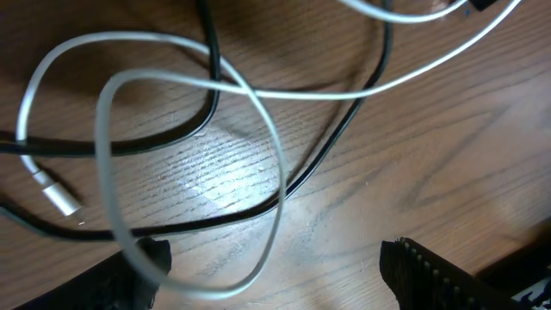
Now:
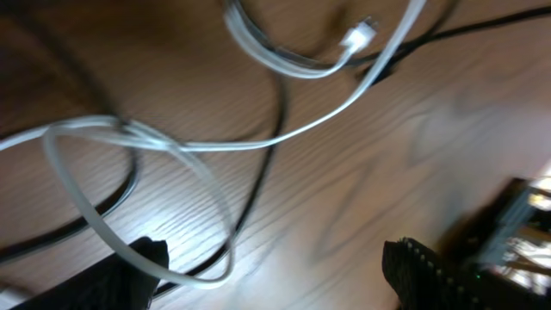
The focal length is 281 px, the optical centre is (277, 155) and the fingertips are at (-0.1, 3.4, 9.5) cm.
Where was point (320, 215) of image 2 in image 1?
[423, 160]
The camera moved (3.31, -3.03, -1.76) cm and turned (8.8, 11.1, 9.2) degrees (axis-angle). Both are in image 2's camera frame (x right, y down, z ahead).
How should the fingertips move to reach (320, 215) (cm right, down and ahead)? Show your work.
Same point in image 1: (423, 160)
Lens distortion: small
With the camera's turn undone = (423, 160) rotated by (-8.8, -11.1, -9.2) degrees = (363, 184)
Shift in x = 363 − 320 = 43 px
Pixels from centre = 363 − 277 = 86 px
Depth = (focal length × move right − pixels from centre × move ahead) / shift = (281 × 3.31 − 86 × (-1.76)) / 43 = (930.11 − (-151.36)) / 43 = 1081.47 / 43 = 25.2 cm
Right of the camera = (x − centre x) × depth / focal length = (320 − 277) × 25.2 / 281 = 3.9 cm
Down from the camera = (y − centre y) × depth / focal length = (215 − 155) × 25.2 / 281 = 5.4 cm
Offset = (right, down, depth) − fingertips = (3.9, 5.4, 25.2) − (-0.1, 3.4, 9.5) = (4.0, 2.0, 15.7) cm
Is that point where the fingertips would close? no
